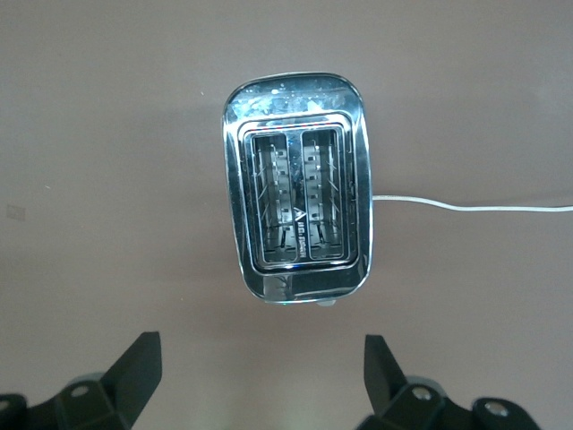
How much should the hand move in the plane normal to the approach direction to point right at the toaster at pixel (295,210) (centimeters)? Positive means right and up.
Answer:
2.1, 4.0
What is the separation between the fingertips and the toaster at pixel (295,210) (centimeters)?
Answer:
23.2
